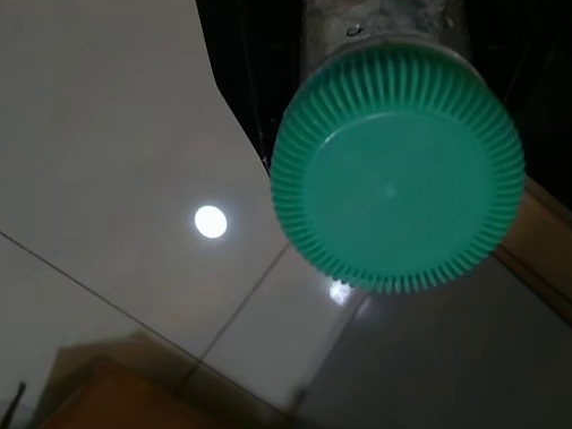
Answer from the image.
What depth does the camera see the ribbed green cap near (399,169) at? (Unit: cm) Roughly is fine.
6 cm.
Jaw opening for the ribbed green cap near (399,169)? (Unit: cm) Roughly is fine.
3 cm.
